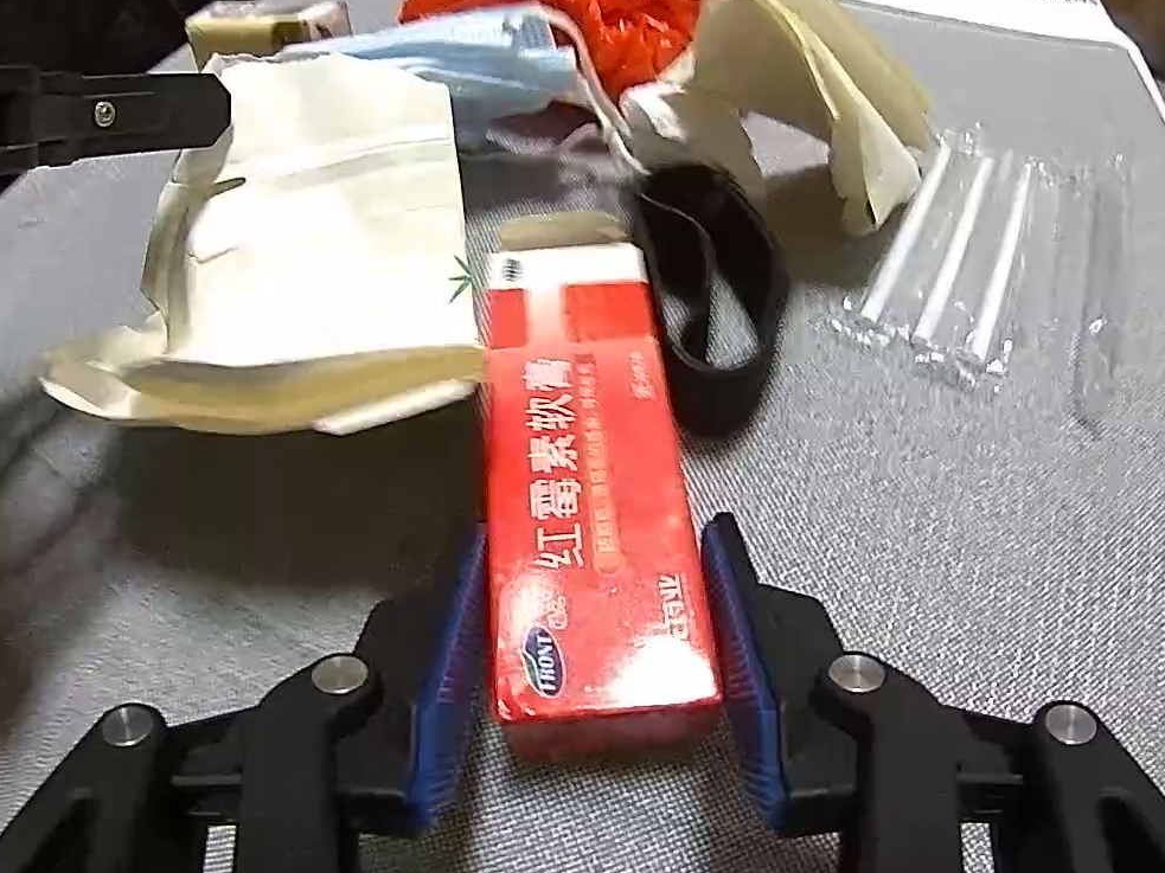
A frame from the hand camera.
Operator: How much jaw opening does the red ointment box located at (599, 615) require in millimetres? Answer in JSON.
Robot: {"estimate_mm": 33}
